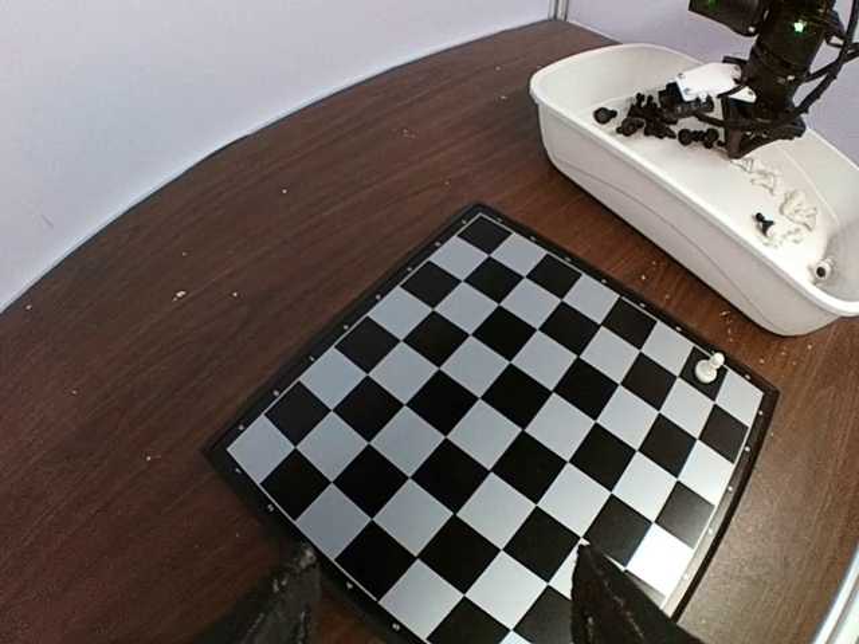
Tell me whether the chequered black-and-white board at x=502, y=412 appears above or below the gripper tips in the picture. above
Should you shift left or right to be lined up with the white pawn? right
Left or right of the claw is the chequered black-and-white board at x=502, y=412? right
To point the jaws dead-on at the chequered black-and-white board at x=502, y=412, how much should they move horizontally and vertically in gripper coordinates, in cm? right 3.3cm and down 6.3cm
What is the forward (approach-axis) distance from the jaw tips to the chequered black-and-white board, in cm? 15.8cm
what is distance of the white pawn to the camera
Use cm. 26.8cm
